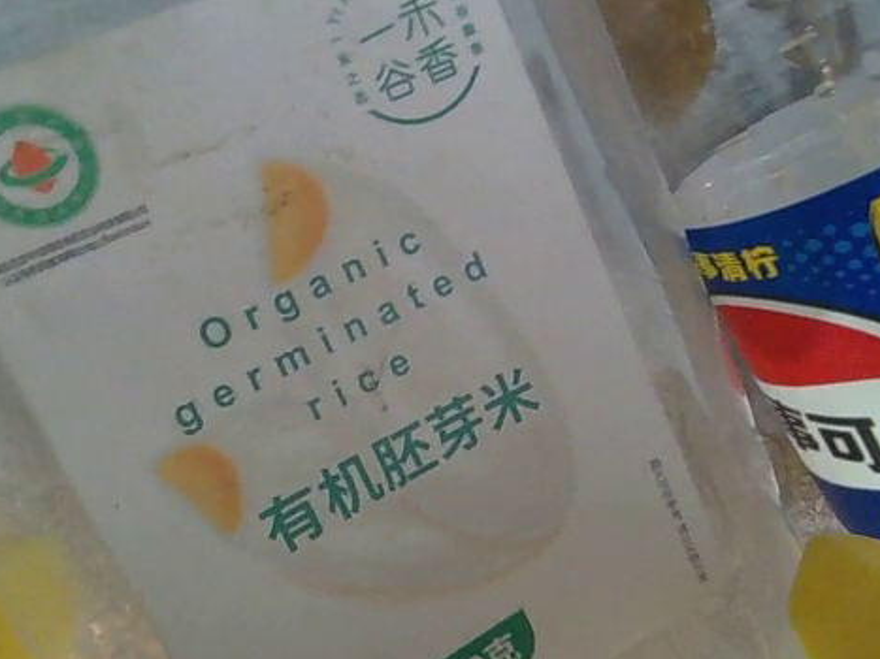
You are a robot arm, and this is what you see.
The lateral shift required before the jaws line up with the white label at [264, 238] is 18 mm to the left.
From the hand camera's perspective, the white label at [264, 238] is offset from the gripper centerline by 44 mm up.
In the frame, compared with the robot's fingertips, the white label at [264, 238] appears higher.
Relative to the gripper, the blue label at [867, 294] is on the right.
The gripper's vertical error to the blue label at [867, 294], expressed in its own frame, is 33 mm up.
